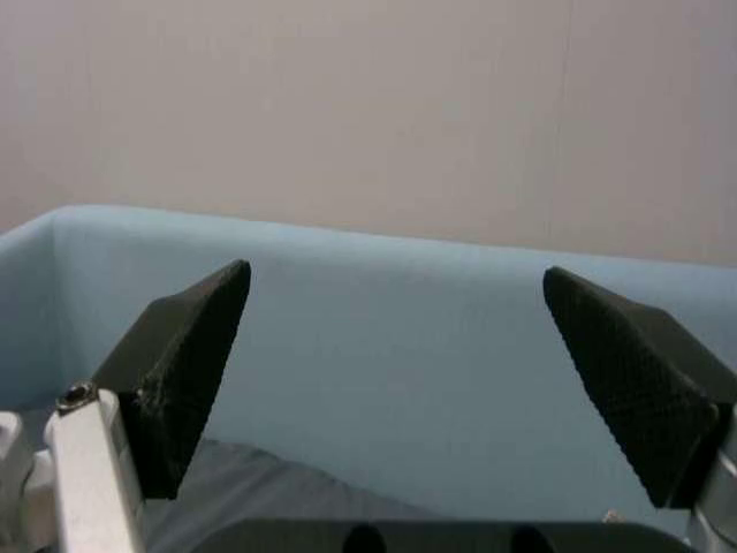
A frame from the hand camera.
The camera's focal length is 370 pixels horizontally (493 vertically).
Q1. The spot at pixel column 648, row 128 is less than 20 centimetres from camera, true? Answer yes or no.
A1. no

